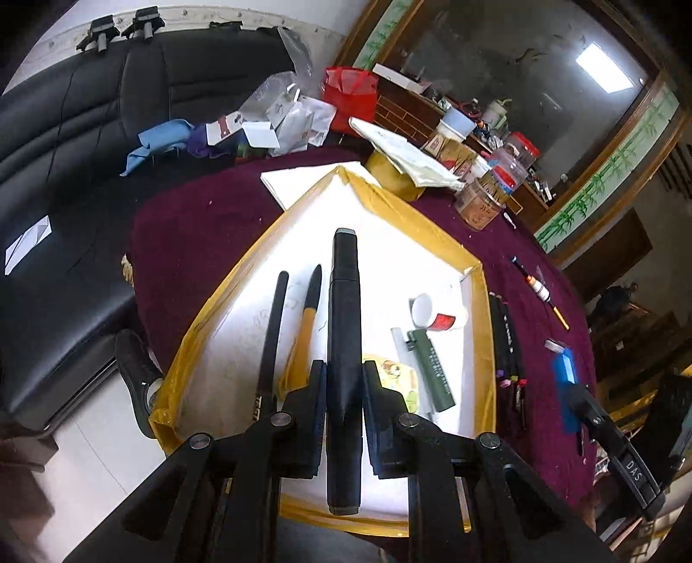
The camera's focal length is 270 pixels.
| further back: the yellow-rimmed tray at x=483, y=303 or the black marker at x=344, y=347 | the yellow-rimmed tray |
| further back: the maroon cloth at x=541, y=347 or the thin black pen at x=273, y=338 | the maroon cloth |
| further back: point x=443, y=179 or the yellow pen at x=308, y=316 | point x=443, y=179 |
| further back: the white cup at x=437, y=314 or point x=205, y=249 | the white cup at x=437, y=314 |
| further back: point x=509, y=389 or the green tube at x=431, y=368 | point x=509, y=389 |
| further back: point x=299, y=211 or point x=341, y=273 | point x=299, y=211 |
| the green tube at x=431, y=368 / the yellow pen at x=308, y=316 distance | 12 cm |
| point x=338, y=469 observed depth | 9 cm |
